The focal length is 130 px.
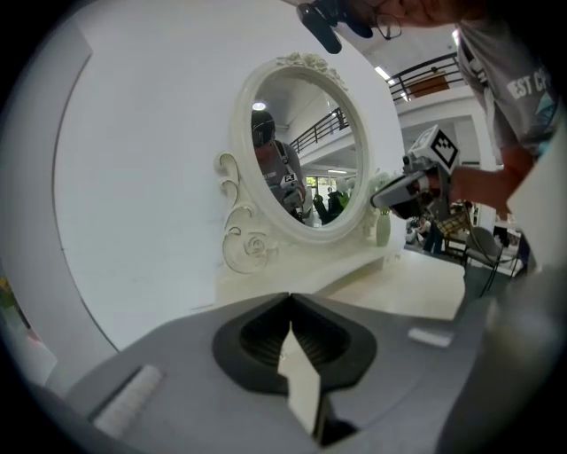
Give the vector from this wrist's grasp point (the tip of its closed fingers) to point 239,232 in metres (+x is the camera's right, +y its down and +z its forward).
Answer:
(-0.120, -0.043, 0.207)

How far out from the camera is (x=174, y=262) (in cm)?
29.1

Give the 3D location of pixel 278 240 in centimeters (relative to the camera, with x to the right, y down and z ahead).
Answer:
(-1.9, 3.3, 36.7)

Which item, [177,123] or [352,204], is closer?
[177,123]

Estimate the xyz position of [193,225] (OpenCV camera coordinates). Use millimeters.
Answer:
(-232, -8, 299)

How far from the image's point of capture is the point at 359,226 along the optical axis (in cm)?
51.0

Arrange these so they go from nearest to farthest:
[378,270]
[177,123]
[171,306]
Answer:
[177,123]
[171,306]
[378,270]

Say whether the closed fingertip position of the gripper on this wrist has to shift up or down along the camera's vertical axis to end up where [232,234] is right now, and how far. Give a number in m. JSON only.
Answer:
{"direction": "up", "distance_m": 0.039}

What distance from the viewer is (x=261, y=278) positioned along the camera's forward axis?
35.3cm

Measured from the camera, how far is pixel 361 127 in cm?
43.0

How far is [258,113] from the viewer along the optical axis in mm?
283

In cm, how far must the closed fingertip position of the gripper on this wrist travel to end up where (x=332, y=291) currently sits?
35.7

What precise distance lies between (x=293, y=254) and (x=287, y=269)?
0.046m

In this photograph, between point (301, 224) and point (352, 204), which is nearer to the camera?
point (301, 224)

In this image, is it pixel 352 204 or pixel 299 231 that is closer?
pixel 299 231

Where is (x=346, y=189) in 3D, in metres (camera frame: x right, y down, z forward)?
(0.283, -0.183, 0.576)

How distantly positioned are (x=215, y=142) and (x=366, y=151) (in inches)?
21.85

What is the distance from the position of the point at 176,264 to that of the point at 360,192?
0.677 meters

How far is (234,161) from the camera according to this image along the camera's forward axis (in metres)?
0.275

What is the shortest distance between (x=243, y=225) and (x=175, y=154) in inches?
9.63

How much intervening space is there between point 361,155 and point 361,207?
0.224 meters

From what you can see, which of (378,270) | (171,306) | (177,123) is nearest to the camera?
(177,123)

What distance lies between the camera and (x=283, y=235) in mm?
366

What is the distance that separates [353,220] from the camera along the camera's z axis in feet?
1.539

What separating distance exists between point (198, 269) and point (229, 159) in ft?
0.968

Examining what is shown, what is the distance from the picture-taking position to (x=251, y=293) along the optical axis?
32.5cm

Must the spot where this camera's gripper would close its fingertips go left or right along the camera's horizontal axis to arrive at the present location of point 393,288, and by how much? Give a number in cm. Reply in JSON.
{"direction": "right", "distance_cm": 35.5}
